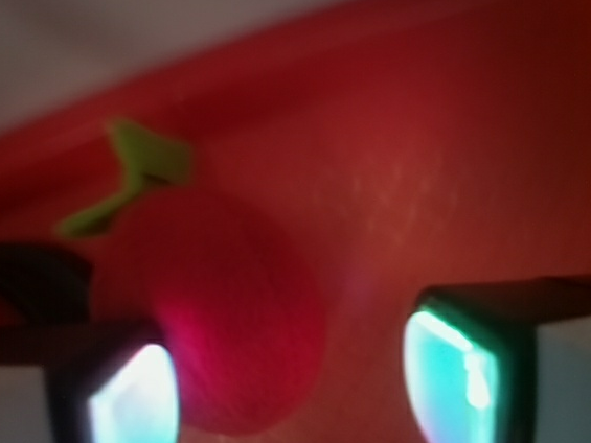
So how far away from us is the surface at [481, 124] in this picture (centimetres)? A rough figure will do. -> Close to 9cm.
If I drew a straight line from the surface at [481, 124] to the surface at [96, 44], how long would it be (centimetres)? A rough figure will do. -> About 12cm.
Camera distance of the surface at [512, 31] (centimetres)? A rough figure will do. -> The depth is 9cm.
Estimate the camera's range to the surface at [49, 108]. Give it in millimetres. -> Its depth is about 105mm.
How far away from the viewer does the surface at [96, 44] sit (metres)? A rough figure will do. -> Close to 0.10m.
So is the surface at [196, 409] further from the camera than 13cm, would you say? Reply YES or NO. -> NO
